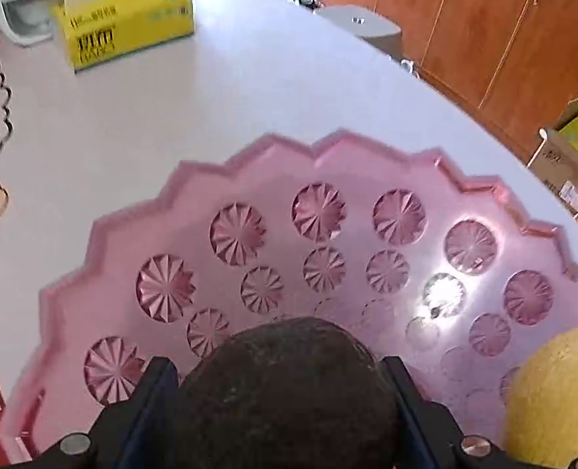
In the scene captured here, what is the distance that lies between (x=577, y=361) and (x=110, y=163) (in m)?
0.291

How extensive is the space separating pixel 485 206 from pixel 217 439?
181 millimetres

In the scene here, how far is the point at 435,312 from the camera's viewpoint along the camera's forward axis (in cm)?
20.6

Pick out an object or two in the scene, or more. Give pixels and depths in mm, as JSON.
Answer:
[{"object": "tabletop", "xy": [273, 79], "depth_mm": 354}, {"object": "dark avocado", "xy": [273, 464], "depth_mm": 75}]

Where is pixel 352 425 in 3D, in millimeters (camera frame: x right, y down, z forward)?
(15, 43, 84)

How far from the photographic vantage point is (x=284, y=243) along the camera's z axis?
0.201 meters

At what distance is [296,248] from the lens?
0.667 ft

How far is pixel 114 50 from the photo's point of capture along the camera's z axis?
1.134 ft

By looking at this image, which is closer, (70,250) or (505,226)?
(505,226)

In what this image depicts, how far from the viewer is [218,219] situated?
18.5cm

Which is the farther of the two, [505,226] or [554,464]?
[505,226]

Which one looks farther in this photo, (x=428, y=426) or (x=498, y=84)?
(x=498, y=84)

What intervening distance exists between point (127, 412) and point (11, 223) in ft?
0.692

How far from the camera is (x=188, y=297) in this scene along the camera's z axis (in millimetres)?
175

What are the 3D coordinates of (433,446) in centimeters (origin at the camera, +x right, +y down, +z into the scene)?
(3.2, 4.5, 7.6)

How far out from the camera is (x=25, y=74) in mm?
337

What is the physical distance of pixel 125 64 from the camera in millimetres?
351

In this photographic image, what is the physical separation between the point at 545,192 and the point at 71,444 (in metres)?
0.380
